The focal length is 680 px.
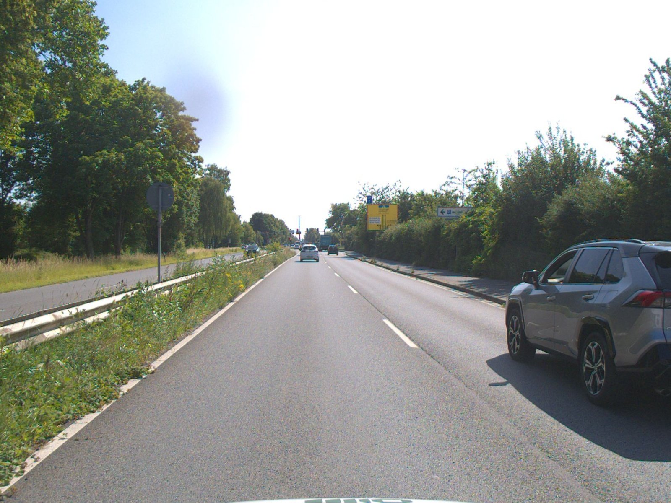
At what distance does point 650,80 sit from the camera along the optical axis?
16.5m

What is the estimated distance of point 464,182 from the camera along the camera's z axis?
43140 mm

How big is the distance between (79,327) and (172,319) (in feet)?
11.6

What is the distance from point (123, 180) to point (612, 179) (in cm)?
4400

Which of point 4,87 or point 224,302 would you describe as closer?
point 224,302

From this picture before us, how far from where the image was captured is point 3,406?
4.63 metres

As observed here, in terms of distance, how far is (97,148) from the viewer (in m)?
54.2

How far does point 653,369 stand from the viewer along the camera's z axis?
5.82 metres

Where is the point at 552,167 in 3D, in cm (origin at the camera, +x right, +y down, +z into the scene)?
(835, -308, 2617)

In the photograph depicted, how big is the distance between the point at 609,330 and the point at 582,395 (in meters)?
1.03

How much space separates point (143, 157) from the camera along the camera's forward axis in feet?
175

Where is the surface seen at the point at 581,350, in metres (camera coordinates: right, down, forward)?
(2.73, 1.05, 7.57)

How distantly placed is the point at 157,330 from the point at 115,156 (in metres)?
44.6

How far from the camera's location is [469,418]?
640 cm

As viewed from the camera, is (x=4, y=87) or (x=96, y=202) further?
(x=96, y=202)

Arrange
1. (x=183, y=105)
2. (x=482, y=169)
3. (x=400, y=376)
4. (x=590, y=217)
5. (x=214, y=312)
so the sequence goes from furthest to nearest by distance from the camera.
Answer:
(x=183, y=105)
(x=482, y=169)
(x=590, y=217)
(x=214, y=312)
(x=400, y=376)

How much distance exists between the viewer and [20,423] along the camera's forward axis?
4866 millimetres

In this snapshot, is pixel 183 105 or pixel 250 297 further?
pixel 183 105

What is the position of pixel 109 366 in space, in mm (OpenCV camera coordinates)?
(-2492, 1207, 7416)

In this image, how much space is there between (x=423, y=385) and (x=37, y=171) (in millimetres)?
52330

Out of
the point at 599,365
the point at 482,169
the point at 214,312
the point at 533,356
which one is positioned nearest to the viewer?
the point at 599,365

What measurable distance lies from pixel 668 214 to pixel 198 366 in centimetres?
1192

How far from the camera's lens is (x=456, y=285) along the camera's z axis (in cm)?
2691
